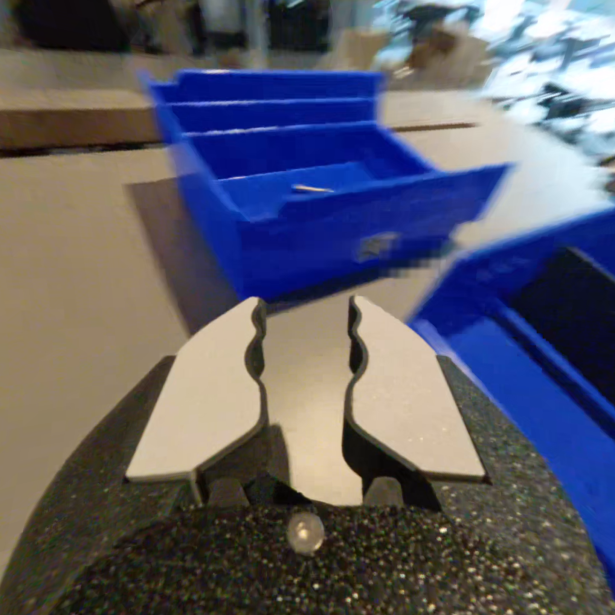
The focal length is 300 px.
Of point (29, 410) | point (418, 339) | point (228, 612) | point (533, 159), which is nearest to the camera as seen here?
point (228, 612)

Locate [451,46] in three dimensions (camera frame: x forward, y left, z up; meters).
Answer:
(2.312, -1.034, 1.843)

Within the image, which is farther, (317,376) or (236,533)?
(317,376)

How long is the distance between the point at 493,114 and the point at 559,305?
26.15 inches

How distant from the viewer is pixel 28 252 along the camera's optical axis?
26.2 centimetres

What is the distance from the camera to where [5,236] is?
0.269 m

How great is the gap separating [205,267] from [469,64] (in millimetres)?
3122

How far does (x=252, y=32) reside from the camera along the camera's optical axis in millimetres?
469

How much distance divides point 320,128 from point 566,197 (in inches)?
16.67

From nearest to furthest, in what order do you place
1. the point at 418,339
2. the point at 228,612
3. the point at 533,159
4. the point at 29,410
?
the point at 228,612 → the point at 418,339 → the point at 29,410 → the point at 533,159

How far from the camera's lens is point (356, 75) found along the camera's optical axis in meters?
0.377

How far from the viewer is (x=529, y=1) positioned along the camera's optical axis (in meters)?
4.999

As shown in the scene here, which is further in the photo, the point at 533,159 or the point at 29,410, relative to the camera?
the point at 533,159

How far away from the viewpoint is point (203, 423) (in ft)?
0.232

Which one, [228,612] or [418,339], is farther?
[418,339]

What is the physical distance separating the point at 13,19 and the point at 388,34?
9.472 ft

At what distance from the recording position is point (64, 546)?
0.159 feet

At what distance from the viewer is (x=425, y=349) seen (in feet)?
0.319

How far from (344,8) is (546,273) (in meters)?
2.793

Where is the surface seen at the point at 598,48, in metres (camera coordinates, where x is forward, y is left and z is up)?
(3.967, -3.581, 3.146)

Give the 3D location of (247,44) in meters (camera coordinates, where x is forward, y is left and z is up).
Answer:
(2.152, 0.398, 1.722)

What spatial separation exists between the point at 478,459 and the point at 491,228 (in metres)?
0.423

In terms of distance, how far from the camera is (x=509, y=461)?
0.063 metres
